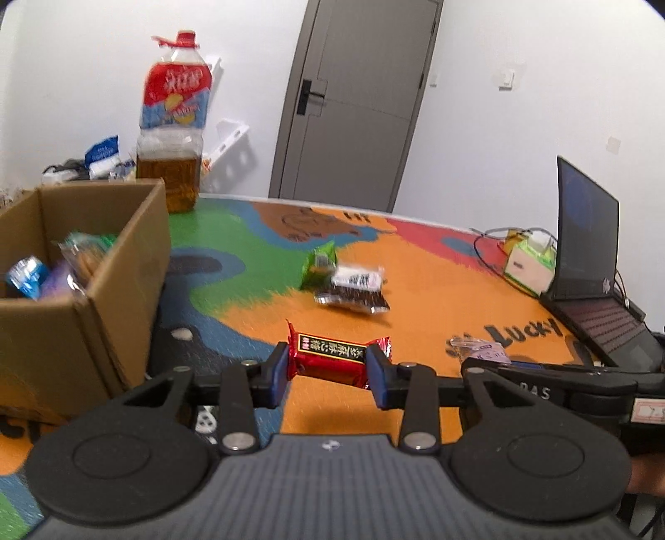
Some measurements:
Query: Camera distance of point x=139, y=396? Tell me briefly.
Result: About 7.5 centimetres.
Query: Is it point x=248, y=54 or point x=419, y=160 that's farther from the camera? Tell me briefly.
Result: Point x=419, y=160 lies farther out.
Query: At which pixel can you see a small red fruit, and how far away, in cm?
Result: I don't see a small red fruit.
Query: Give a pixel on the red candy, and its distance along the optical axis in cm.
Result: x=332, y=354, 14.7 centimetres
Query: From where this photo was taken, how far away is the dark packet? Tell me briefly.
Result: Depth: 29.0 centimetres.
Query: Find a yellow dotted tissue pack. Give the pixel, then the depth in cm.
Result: No yellow dotted tissue pack in view, so I can't say.
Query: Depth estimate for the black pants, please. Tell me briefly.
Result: I can't spot any black pants.
